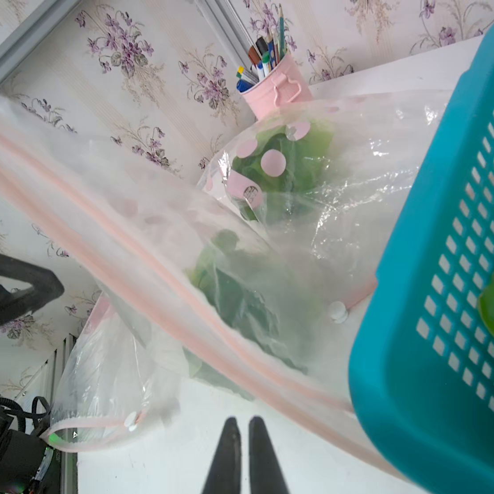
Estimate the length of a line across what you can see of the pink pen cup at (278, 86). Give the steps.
Actual size ≈ 8.6 cm
Edge pixels: (247, 103), (301, 75)
Size in pixels = √((301 - 247)² + (103 - 75)²) = 61 px
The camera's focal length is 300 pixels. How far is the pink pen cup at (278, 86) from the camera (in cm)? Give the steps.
Depth = focal length · actual size / size in pixels = 300 · 8.6 / 61 = 42.3 cm
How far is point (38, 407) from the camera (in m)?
0.49
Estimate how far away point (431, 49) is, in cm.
44.5
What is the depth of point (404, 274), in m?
0.12
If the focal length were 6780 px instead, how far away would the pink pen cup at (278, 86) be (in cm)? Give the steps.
Depth = focal length · actual size / size in pixels = 6780 · 8.6 / 61 = 955.9 cm
